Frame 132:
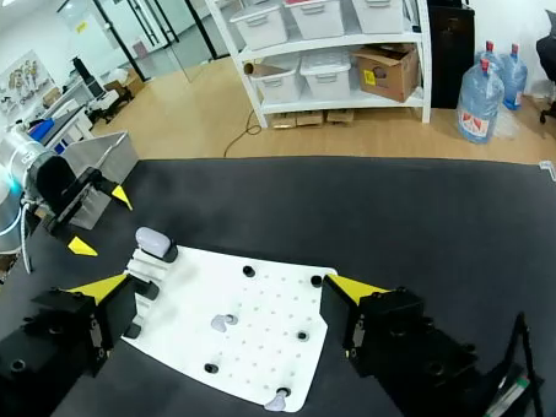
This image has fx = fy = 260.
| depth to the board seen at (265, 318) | 26 centimeters. |
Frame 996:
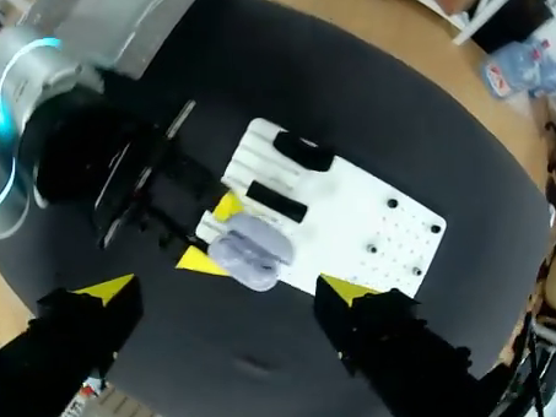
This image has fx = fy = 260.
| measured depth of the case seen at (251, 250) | 16 centimeters. |
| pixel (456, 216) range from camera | 31 centimeters. |
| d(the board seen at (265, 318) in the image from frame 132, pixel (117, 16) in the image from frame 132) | 458 centimeters. |
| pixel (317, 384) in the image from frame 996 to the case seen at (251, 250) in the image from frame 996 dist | 28 centimeters. |
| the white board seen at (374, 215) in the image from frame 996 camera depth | 30 centimeters. |
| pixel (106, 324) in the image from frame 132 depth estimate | 7 centimeters. |
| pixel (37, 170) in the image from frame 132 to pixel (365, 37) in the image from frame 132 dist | 145 centimeters. |
